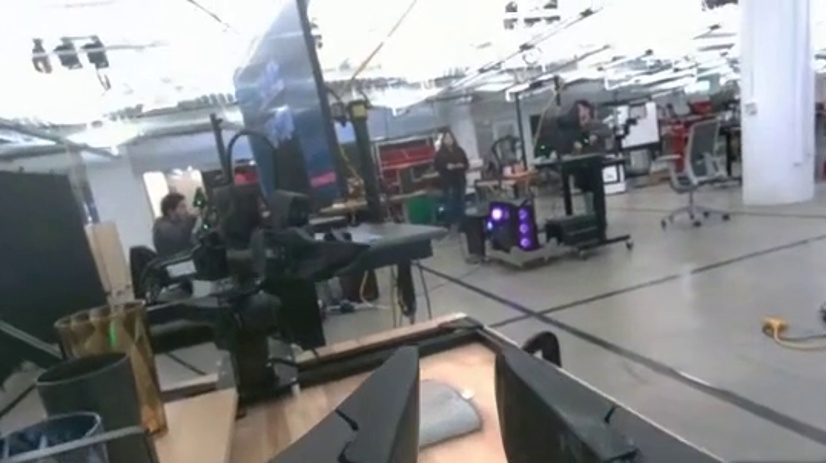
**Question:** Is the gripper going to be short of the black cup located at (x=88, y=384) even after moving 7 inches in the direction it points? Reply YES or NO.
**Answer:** YES

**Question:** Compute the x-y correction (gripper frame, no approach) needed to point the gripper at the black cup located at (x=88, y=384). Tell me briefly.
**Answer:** You'd go 11.5 inches to the left and 7.3 inches down.

